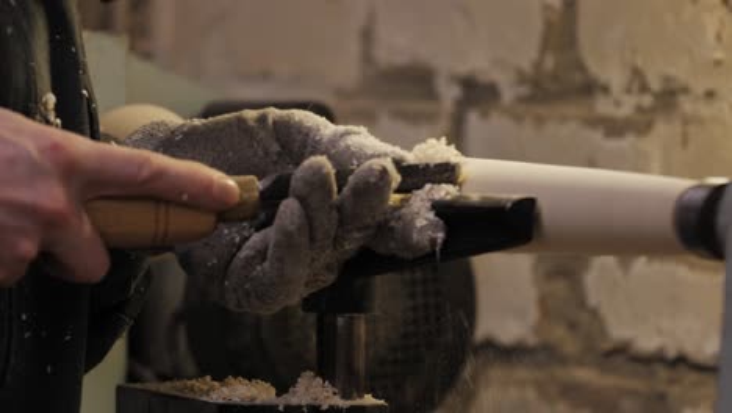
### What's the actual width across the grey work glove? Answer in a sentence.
The width across the grey work glove works out to 116 millimeters.

